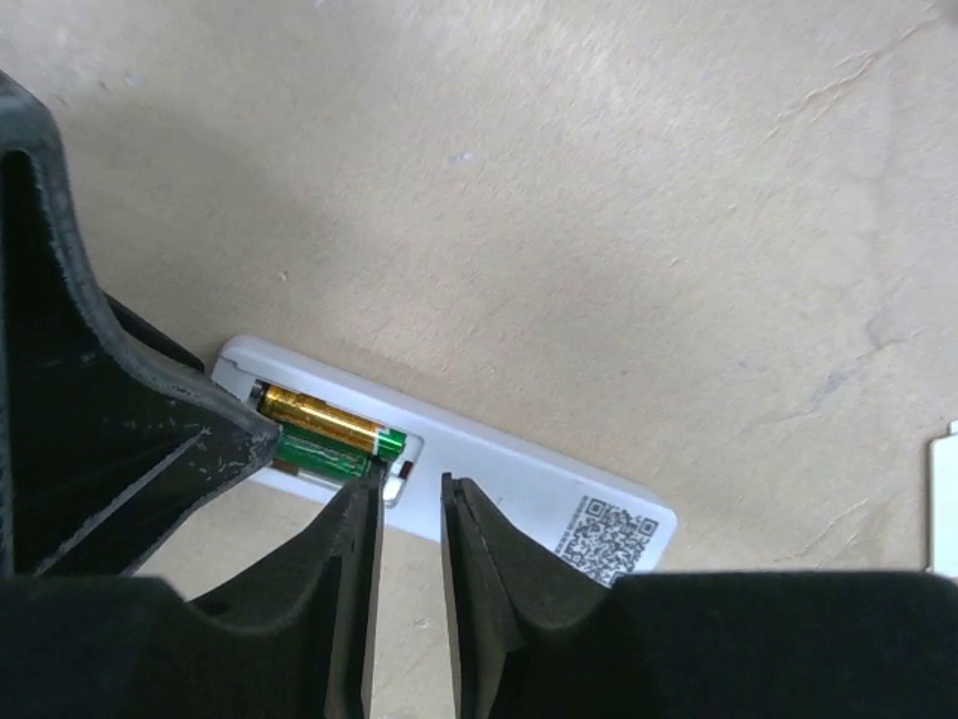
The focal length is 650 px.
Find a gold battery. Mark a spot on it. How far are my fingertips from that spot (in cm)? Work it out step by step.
Where the fingertips would meet: at (412, 484), depth: about 14.8 cm
Gold battery: at (291, 408), depth: about 17.8 cm
Forward = object depth - fingertip depth = 17.8 - 14.8 = 3.0 cm
Right of the fingertips: about -3.4 cm
Down from the fingertips: about -1.5 cm
Distance = sqrt(forward^2 + right^2 + down^2) = sqrt(3.0^2 + (-3.4)^2 + (-1.5)^2) = 4.8 cm
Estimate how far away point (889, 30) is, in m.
0.195
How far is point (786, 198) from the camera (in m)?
0.204
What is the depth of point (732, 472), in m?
0.227
